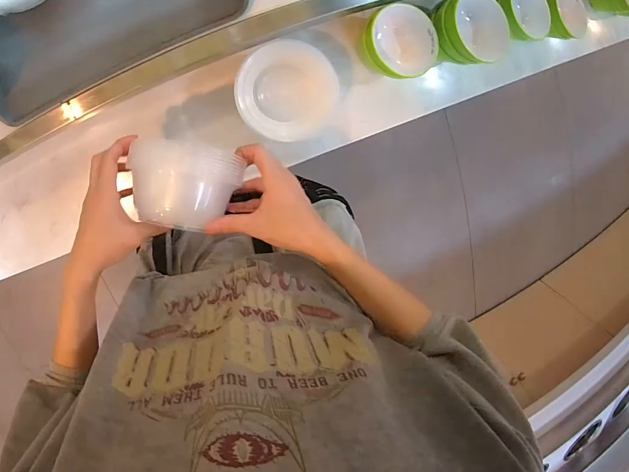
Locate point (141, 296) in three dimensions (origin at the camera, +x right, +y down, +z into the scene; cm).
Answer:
(-20.4, 7.6, 41.2)

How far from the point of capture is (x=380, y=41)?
52.4cm

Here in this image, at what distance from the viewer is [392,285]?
0.419 m

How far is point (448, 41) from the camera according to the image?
1.621 ft

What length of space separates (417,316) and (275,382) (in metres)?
0.203

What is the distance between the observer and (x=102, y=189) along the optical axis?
0.352 m

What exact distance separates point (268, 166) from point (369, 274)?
162mm

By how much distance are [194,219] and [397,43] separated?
405 mm

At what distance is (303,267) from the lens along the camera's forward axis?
1.460 ft

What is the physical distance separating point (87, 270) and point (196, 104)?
32.9 centimetres

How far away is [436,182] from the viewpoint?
5.638ft

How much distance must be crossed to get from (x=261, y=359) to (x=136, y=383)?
119mm

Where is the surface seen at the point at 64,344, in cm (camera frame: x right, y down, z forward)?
(-26.3, 12.7, 32.9)

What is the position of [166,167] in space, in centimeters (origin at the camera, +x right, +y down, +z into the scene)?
(-15.8, -7.4, 37.6)

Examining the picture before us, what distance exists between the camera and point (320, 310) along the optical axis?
414 mm

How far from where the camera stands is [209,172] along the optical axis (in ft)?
1.280

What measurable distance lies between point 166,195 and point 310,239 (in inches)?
6.42

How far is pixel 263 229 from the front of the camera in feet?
1.309
